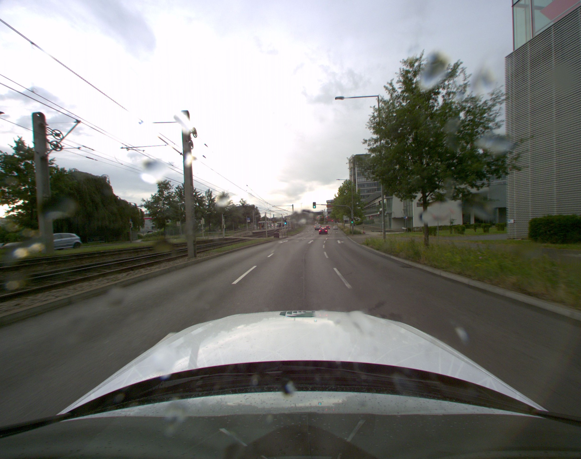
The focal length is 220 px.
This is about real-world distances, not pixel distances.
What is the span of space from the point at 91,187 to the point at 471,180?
4010 cm

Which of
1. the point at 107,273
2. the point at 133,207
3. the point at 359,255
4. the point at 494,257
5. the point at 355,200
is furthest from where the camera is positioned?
the point at 355,200

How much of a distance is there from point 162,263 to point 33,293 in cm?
461

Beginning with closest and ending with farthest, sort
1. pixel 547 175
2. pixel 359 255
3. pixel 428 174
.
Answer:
1. pixel 428 174
2. pixel 359 255
3. pixel 547 175

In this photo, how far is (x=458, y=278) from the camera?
20.5 ft

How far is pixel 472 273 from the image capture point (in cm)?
619

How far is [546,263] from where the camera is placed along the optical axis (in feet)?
19.8

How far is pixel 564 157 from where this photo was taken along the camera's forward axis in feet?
42.0

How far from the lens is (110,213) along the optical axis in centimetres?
3080

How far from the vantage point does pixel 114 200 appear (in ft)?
109

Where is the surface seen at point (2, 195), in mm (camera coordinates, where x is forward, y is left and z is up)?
(19595, 26304, 2865)

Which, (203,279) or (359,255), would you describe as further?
(359,255)

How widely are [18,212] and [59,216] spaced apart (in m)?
4.51

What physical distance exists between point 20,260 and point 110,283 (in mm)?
8629

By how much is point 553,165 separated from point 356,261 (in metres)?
14.3

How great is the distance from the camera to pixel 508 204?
15848 millimetres

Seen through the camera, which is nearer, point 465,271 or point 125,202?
point 465,271

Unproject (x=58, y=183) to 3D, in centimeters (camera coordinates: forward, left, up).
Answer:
(2310, 2511, 465)

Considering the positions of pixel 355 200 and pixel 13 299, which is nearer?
pixel 13 299

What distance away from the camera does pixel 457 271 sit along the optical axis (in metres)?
6.73

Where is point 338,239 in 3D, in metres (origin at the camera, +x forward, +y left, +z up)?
(28.75, -5.76, -1.48)

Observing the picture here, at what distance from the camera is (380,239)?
16799 millimetres

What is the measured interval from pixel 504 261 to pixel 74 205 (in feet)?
128
